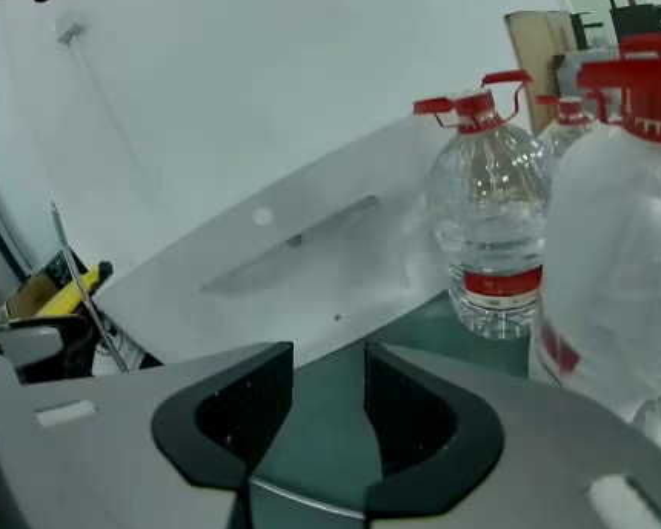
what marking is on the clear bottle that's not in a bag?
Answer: It has a red and white band around its lower part.
How far away from the viewer does the spot at pixel [315, 423] sit? (in inches) Roughly is fine. Tell me briefly.
Answer: Looks like 21 inches.
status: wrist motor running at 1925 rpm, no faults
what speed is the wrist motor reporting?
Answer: The wrist motor is reporting 1925 rpm.
Along the viewing direction, how far away is the handle @ [508, 79]? (in inches) Roughly is fine. Tell me briefly.
Answer: Roughly 10 inches.
distance from camera to the spot at pixel [325, 435]? (in inches) Roughly is fine. Tell me briefly.
Answer: 20 inches or so.
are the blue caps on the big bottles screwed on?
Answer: The caps are red, not blue.
How long would a straight line from the spot at pixel [377, 189] to the handle @ [508, 79] be? (in inches) Roughly is fine. Tell me briefly.
Answer: They're about 12 inches apart.
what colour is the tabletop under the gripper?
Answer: The tabletop is dark green.
